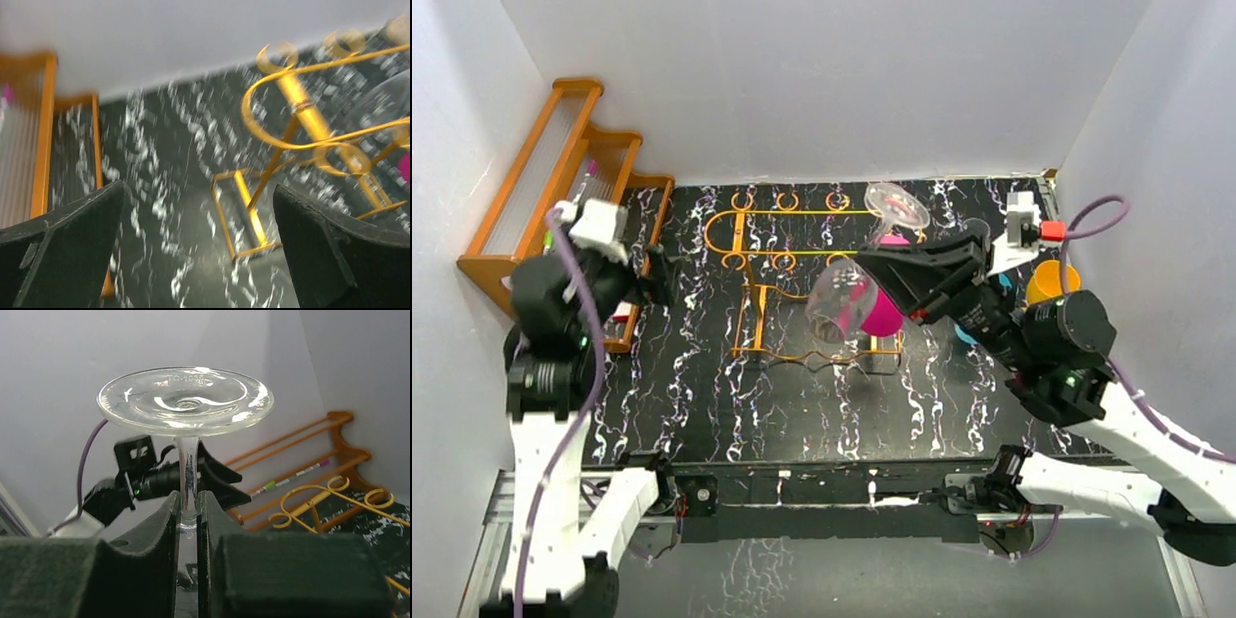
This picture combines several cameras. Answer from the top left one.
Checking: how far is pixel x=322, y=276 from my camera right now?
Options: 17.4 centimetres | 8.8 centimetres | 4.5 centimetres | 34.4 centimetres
8.8 centimetres
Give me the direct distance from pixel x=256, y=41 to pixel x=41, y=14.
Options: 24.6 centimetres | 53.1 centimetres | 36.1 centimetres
53.1 centimetres
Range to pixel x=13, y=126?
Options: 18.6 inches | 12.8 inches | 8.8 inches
18.6 inches
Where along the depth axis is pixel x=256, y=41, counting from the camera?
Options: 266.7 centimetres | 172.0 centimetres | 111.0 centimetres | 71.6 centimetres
71.6 centimetres
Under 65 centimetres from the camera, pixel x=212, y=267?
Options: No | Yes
Yes
